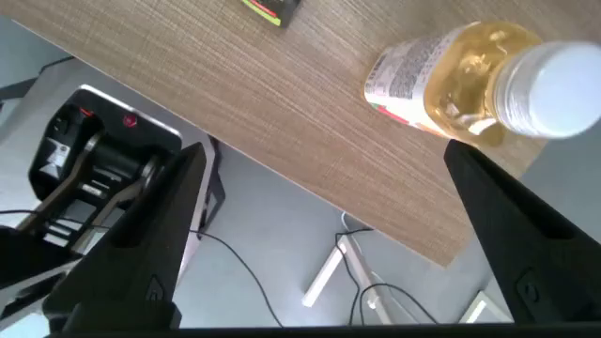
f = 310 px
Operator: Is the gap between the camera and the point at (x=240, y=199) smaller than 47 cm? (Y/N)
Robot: N
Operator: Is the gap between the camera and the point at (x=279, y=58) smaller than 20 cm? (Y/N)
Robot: N
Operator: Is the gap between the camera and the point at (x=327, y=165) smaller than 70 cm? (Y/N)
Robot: Y
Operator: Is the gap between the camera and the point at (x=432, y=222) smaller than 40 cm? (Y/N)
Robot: Y
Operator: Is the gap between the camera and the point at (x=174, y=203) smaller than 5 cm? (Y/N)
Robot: N
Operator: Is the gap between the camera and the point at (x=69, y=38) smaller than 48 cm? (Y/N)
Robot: Y
